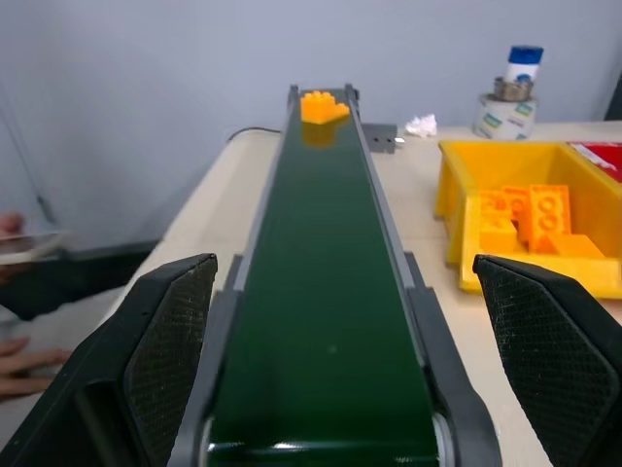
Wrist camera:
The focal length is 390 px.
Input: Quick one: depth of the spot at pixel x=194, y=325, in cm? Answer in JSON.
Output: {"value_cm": 8.9}
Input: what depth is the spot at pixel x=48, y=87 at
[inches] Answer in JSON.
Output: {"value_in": 34.2}
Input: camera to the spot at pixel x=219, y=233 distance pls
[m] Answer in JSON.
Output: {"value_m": 0.387}
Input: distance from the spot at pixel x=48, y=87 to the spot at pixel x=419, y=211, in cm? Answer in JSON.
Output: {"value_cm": 91.2}
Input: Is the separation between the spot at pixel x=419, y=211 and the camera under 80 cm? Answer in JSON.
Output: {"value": true}
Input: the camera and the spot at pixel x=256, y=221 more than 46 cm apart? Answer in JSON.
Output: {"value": false}
